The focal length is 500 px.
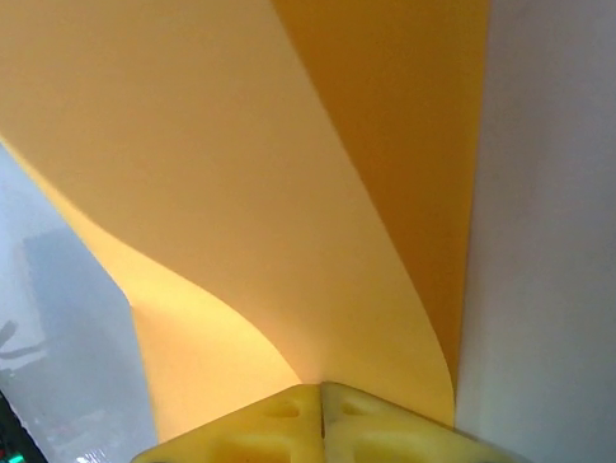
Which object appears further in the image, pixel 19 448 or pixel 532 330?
pixel 19 448

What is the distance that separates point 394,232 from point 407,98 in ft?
0.059

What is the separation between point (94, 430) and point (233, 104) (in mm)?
201

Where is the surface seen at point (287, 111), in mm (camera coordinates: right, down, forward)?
(-3, -17, 73)

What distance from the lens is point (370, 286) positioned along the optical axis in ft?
0.244

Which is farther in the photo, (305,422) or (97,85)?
(97,85)

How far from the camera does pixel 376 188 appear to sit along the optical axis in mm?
68

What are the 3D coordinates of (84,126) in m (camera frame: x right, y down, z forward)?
(-0.049, -0.023, 0.109)

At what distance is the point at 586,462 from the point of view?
0.199ft

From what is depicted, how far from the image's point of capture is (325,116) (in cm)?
6.9

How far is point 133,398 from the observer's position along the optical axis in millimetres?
175

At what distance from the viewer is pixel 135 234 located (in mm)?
115

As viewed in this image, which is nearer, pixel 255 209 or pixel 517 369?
pixel 517 369

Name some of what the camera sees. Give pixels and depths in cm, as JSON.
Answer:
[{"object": "paper", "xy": [295, 116], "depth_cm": 7.2}, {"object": "pale worktop", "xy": [600, 179], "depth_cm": 5.1}]

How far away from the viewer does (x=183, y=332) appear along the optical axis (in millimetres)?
124

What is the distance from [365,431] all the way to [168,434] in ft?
0.354

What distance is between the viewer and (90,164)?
4.49 inches
